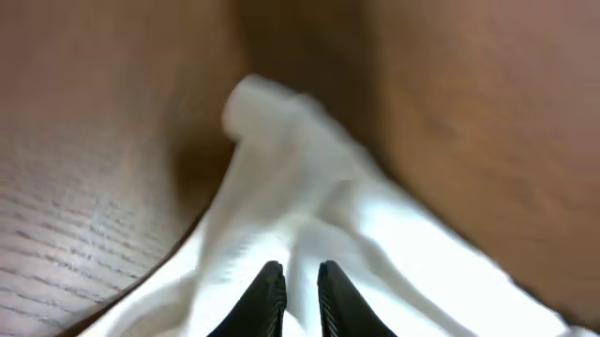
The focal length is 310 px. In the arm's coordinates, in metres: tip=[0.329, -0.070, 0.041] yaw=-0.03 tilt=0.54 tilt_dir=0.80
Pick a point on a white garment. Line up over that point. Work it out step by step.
White garment: at (309, 209)
Where the gripper would land: (259, 233)
Error right in the picture: about 0.025 m
Error up in the picture: about 0.011 m
Picture right, in the arm's axes = (cos(yaw), sin(yaw)) = (cos(-0.03), sin(-0.03)) = (1.000, -0.030)
Picture up, in the arm's axes = (-sin(yaw), cos(yaw)) = (0.030, 1.000)
Move = error right * picture right + error up * picture up = 0.025 * (1.000, -0.030) + 0.011 * (0.030, 1.000) = (0.025, 0.010) m
New position = tip + move = (0.329, -0.070) + (0.025, 0.010) = (0.354, -0.060) m
Distance to move = sqrt(0.025^2 + 0.010^2) = 0.027 m
Already lined up (within 0.02 m)? 0.027 >= 0.02, so no
